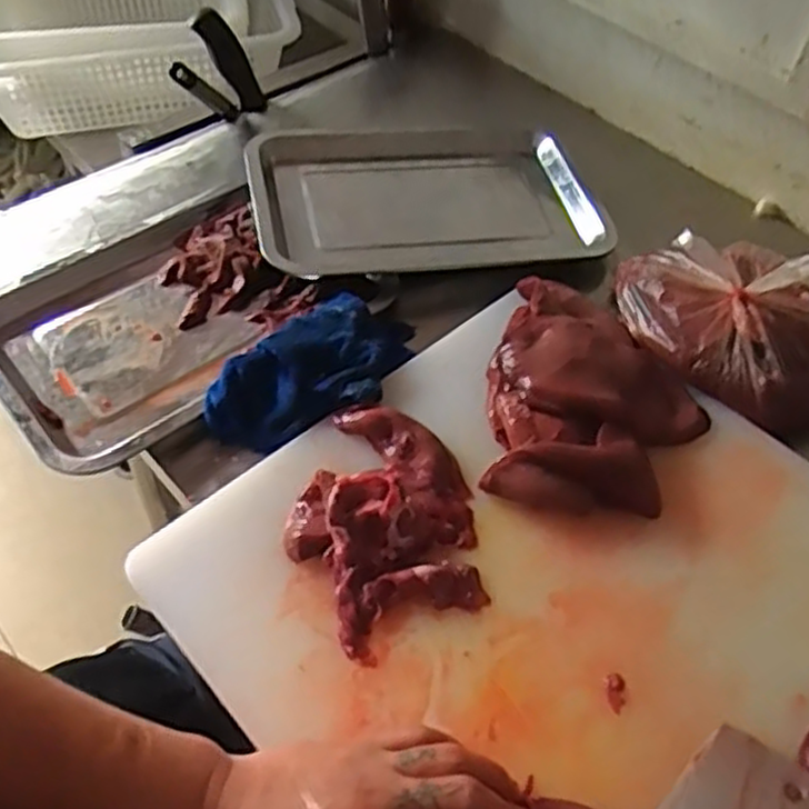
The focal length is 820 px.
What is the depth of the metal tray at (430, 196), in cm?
75.1
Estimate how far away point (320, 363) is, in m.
0.586
